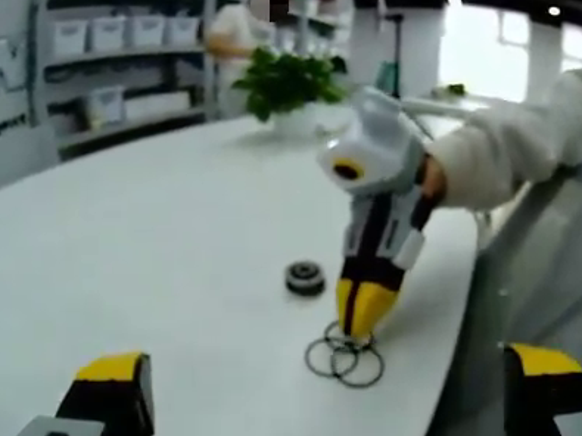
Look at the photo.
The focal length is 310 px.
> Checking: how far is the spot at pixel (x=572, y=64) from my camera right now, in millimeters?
3000 mm
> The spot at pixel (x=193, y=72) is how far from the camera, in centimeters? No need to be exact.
284 cm
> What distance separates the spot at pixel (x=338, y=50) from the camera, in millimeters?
4228 mm
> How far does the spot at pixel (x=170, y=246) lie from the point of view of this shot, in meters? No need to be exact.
0.41 m
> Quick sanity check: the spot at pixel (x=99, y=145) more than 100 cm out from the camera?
Yes
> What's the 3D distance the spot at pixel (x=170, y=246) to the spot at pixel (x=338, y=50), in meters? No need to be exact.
4.68 m
